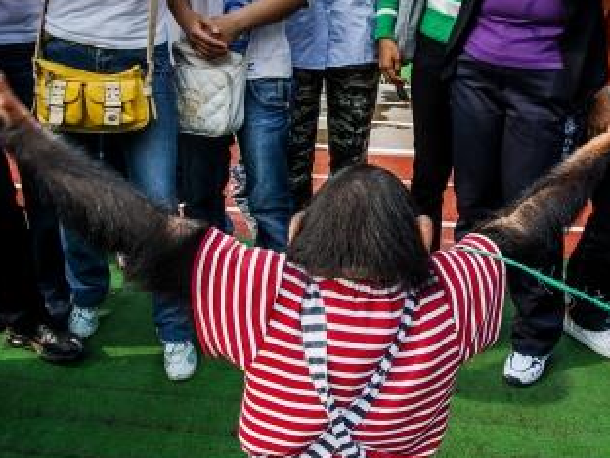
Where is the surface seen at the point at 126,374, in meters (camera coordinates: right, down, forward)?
(-0.72, 0.59, 3.19)

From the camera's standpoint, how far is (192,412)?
9.70ft

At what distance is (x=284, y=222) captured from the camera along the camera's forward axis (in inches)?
127

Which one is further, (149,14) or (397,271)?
(149,14)

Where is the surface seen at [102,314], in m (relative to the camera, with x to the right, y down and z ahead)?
(-0.93, 0.39, 3.63)

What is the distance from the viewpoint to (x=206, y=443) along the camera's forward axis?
9.16 ft

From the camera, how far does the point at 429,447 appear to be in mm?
1585

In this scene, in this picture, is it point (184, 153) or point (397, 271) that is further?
point (184, 153)

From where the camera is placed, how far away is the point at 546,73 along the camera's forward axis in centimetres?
267

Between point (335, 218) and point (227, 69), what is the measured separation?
153 cm

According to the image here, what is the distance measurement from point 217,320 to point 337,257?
0.28m

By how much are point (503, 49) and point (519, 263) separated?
1.19m

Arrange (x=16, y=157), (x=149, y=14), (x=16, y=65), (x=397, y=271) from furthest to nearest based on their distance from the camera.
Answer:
(x=16, y=65) > (x=149, y=14) > (x=16, y=157) > (x=397, y=271)

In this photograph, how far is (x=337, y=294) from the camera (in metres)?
1.45

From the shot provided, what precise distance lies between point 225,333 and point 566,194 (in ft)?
3.10

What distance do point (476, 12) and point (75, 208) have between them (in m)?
1.74

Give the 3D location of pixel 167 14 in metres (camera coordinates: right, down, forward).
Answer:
(-0.51, -0.80, 2.85)

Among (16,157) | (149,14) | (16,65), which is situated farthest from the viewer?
(16,65)

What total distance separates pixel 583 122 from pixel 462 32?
0.58 meters

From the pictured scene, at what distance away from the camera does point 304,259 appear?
1492 millimetres

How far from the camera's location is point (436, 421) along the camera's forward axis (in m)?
1.57

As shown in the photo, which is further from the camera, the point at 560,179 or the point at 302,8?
the point at 302,8

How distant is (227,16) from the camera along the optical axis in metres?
2.81
